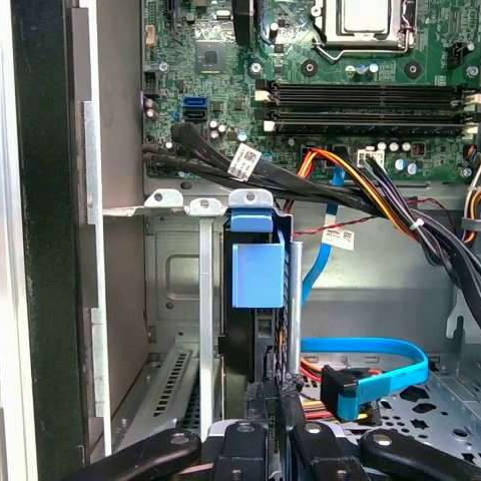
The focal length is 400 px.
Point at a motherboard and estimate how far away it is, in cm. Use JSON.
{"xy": [284, 77], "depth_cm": 28.4}
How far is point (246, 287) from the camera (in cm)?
16.0
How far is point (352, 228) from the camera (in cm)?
31.6
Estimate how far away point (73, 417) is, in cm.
14.9
